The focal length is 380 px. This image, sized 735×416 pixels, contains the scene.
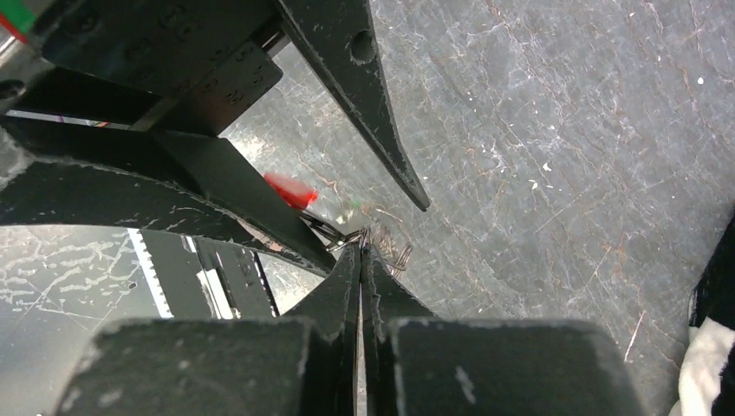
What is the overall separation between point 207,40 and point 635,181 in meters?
0.49

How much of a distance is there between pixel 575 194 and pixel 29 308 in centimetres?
64.7

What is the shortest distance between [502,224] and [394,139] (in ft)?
1.13

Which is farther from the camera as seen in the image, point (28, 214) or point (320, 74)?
point (320, 74)

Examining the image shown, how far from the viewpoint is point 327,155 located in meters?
0.43

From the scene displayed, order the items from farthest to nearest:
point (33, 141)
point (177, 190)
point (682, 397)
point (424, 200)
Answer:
point (682, 397) → point (424, 200) → point (177, 190) → point (33, 141)

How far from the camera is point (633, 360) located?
0.45 m

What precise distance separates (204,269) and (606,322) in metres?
0.48

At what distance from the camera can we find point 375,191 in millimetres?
431

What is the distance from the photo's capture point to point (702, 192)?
43.5 centimetres

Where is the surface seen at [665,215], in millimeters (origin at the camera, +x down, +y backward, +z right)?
(7, -436, 352)

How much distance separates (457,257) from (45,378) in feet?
1.64

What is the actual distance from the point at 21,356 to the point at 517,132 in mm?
631

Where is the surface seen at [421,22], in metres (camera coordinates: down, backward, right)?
(-0.212, -0.422, 0.063)

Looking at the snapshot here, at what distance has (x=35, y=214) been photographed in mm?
77

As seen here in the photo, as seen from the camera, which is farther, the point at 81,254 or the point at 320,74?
the point at 81,254

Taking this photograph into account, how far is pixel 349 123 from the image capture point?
0.43 meters

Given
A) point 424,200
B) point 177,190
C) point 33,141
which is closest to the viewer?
point 33,141

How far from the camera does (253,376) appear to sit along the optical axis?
0.03m

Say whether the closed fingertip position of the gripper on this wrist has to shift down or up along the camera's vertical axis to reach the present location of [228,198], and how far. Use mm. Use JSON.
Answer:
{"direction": "up", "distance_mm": 20}

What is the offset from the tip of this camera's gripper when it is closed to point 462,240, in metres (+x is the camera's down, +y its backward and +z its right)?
(0.019, -0.286, 0.114)

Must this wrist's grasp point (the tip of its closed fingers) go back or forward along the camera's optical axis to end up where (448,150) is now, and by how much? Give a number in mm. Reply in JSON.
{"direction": "forward", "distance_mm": 280}

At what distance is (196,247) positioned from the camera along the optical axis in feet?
1.41

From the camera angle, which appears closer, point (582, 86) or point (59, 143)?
point (59, 143)

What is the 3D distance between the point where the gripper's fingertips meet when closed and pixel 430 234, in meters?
0.29

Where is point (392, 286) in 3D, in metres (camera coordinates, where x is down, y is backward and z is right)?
(0.020, -0.098, 0.007)

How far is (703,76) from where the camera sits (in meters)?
0.43
